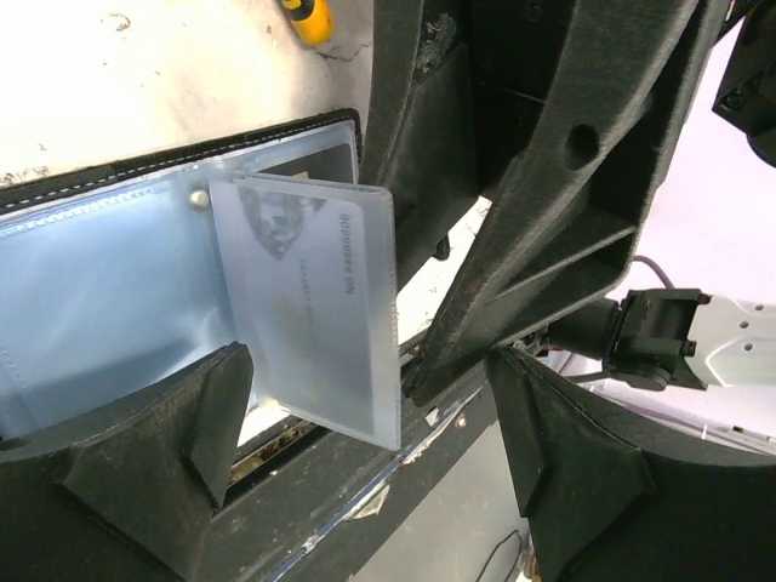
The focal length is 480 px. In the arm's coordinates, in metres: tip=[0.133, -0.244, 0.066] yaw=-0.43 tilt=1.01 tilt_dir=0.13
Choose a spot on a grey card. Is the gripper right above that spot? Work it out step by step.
Grey card: at (318, 309)
Going straight down, the gripper lands at: (370, 357)
Error right in the picture ≈ -0.008 m
Error up in the picture ≈ 0.015 m
Picture right, in the arm's axes = (cos(yaw), sin(yaw)) = (cos(-0.43), sin(-0.43)) = (0.909, -0.417)
Picture up, in the arm's axes = (-sin(yaw), cos(yaw)) = (0.417, 0.909)
Move = error right × picture right + error up × picture up = -0.008 × (0.909, -0.417) + 0.015 × (0.417, 0.909) = (-0.001, 0.017) m
Target = tip + move = (0.133, -0.244) + (-0.001, 0.017) = (0.132, -0.227) m
Distance to move = √((-0.001)² + 0.017²) = 0.017 m
Lined up (within 0.02 m)? 0.017 < 0.02, so yes
